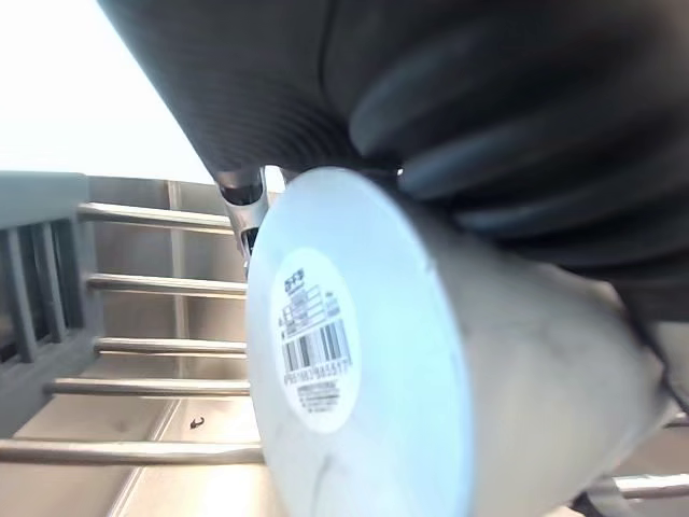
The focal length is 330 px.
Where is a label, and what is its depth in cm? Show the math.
Position in the image: (317, 354)
Edge pixels: (311, 248), (321, 431)
Span in the image = √((321 - 311)² + (431 - 248)²) = 183 px
Actual span ≈ 4.3 cm
Distance from the camera = focal length × actual span / span in the image = 330 × 4.3 / 183 = 7.8 cm
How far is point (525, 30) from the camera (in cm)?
4.2
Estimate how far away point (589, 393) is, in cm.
6.0
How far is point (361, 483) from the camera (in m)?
0.07
